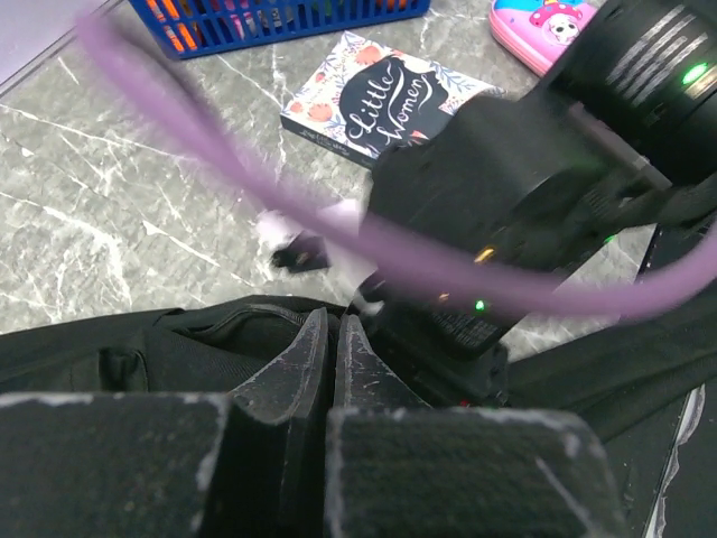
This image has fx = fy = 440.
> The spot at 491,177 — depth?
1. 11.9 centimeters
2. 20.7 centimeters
1
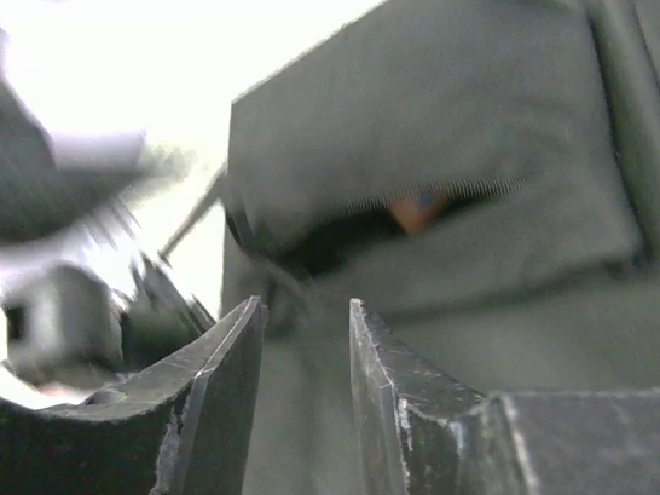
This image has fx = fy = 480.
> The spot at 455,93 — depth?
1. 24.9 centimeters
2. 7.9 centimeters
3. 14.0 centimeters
1
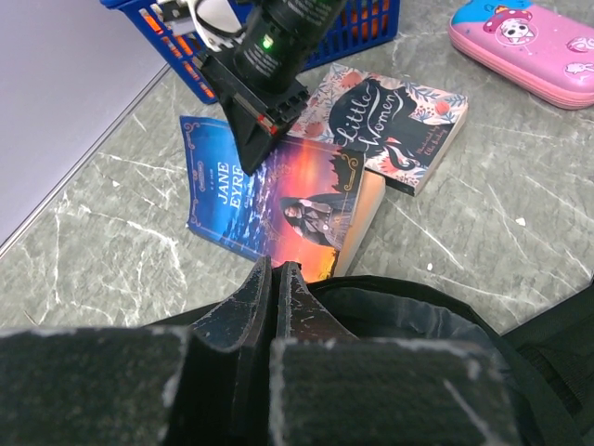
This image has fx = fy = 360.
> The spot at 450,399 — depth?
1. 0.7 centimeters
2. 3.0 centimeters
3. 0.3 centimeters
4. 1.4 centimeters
2
